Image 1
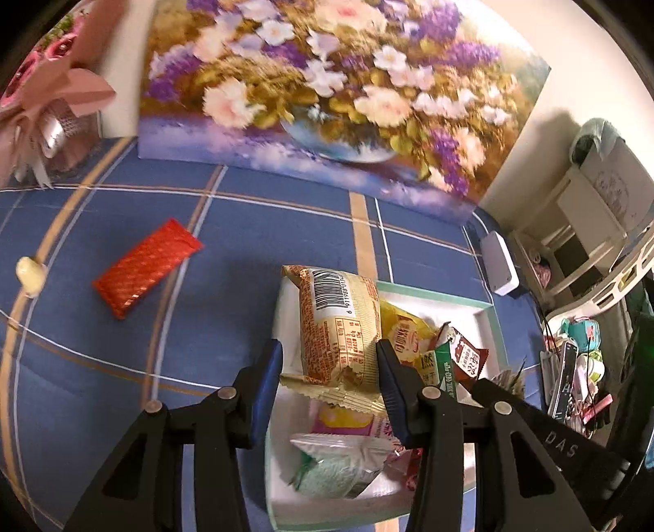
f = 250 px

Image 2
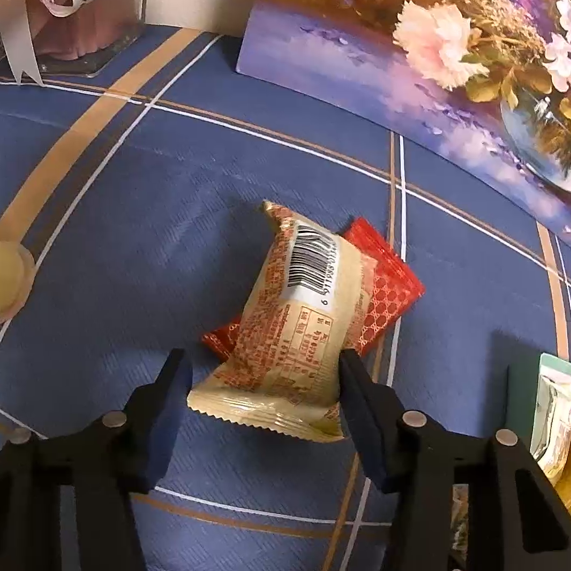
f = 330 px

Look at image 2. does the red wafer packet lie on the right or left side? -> right
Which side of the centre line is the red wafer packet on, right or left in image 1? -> left
